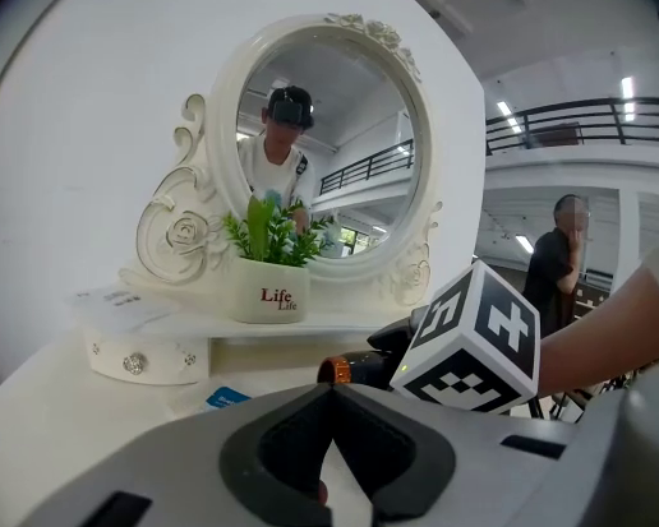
Measured from the camera, the closer of the point at (396, 308) and the point at (185, 258) is the point at (185, 258).
The range from the camera to the point at (211, 213) is 28 centimeters.
Comparing the point at (193, 347) with the point at (448, 269), the nearer to the camera is the point at (193, 347).
